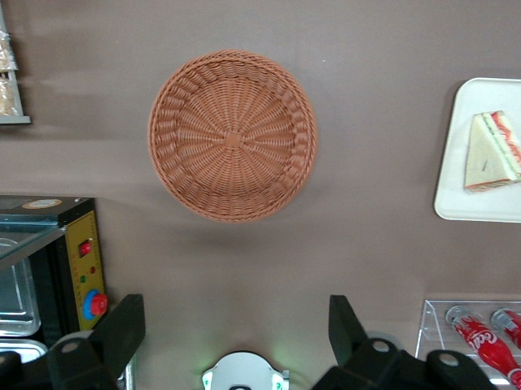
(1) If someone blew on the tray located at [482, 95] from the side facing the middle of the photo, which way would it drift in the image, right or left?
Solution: right
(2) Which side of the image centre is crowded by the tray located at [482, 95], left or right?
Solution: right
